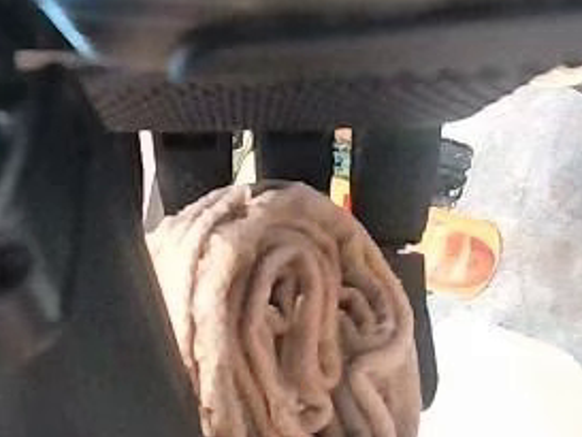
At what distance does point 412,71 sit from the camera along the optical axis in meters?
0.064

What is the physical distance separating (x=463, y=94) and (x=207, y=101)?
0.026 m

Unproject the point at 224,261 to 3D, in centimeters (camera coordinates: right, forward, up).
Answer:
(-1.0, 9.6, -0.6)

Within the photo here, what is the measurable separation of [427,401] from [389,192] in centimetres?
3.9

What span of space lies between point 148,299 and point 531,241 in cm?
98.2

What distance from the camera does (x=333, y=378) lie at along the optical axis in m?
0.097

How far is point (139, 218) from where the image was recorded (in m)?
0.077

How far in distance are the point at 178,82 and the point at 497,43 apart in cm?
2.8

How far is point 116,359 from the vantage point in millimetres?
70

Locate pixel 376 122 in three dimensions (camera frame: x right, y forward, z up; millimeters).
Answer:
(9, 74, 10)

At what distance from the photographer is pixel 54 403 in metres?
0.065

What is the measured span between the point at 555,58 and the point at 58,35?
0.043 meters

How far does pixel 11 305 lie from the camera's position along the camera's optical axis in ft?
0.193

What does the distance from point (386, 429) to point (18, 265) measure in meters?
0.062

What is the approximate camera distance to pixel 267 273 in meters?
0.096

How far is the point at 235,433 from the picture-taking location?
0.091m

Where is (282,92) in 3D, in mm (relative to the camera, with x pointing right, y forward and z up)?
(-1, 67, 12)

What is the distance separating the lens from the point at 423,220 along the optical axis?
132mm
